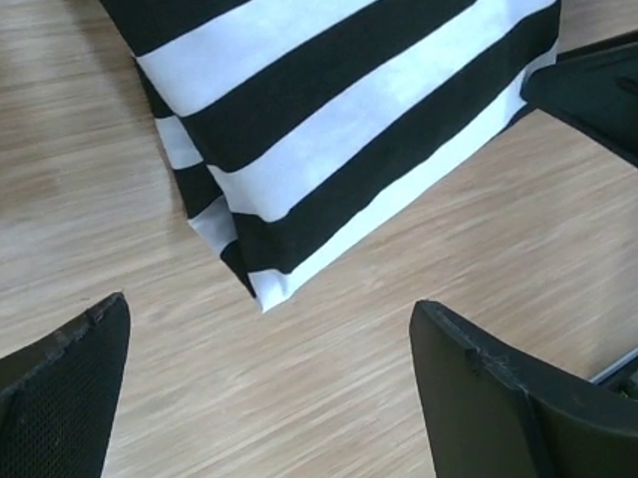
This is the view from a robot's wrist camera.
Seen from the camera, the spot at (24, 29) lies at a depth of 148 mm.
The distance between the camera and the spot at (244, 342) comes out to 241 mm.
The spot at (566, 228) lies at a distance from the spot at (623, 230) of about 77 mm.
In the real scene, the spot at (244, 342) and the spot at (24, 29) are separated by 142 mm, point to point.
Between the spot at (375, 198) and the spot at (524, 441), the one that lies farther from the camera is the spot at (375, 198).
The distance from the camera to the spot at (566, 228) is 365 mm.
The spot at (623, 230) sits 414 mm from the camera.
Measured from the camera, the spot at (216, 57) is 162 mm away.
